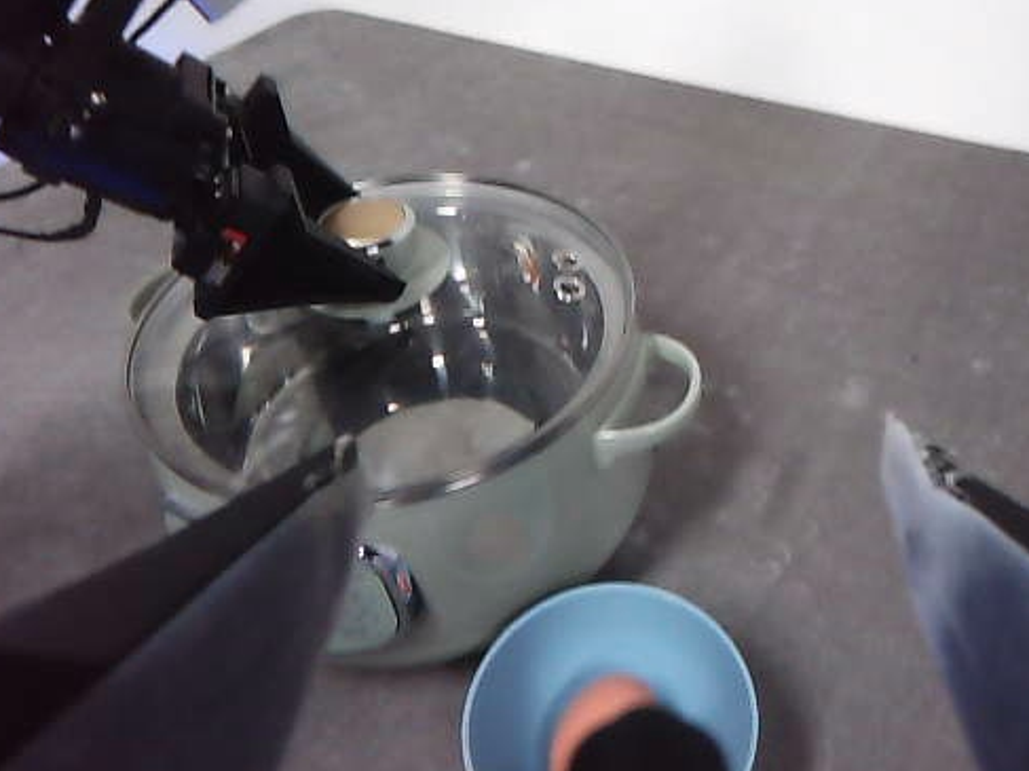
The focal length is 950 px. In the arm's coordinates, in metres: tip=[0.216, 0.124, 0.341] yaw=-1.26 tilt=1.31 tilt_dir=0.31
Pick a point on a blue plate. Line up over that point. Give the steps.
Blue plate: at (520, 706)
Going straight down, the gripper lands: below the picture
Gap right in the picture ≈ -0.045 m
Gap up in the picture ≈ 0.136 m
Picture right, in the arm's axes = (cos(yaw), sin(yaw)) = (cos(-1.26), sin(-1.26)) = (0.306, -0.952)
Picture up, in the arm's axes = (-sin(yaw), cos(yaw)) = (0.952, 0.306)
Move = gap right × picture right + gap up × picture up = -0.045 × (0.306, -0.952) + 0.136 × (0.952, 0.306) = (0.116, 0.084) m
Goal = tip + move = (0.216, 0.124) + (0.116, 0.084) = (0.332, 0.208) m
Distance to move = √(0.116² + 0.084²) = 0.143 m
Lined up already (within 0.02 m)? 0.143 ≥ 0.02, so no
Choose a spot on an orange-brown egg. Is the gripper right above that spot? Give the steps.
Orange-brown egg: at (596, 706)
Going straight down, the gripper lands: below the picture
Gap right in the picture ≈ -0.011 m
Gap up in the picture ≈ 0.132 m
Picture right, in the arm's axes = (cos(yaw), sin(yaw)) = (cos(-1.26), sin(-1.26)) = (0.306, -0.952)
Picture up, in the arm's axes = (-sin(yaw), cos(yaw)) = (0.952, 0.306)
Move = gap right × picture right + gap up × picture up = -0.011 × (0.306, -0.952) + 0.132 × (0.952, 0.306) = (0.122, 0.051) m
Goal = tip + move = (0.216, 0.124) + (0.122, 0.051) = (0.338, 0.175) m
Distance to move = √(0.122² + 0.051²) = 0.132 m
Lined up (within 0.02 m)? 0.132 ≥ 0.02, so no
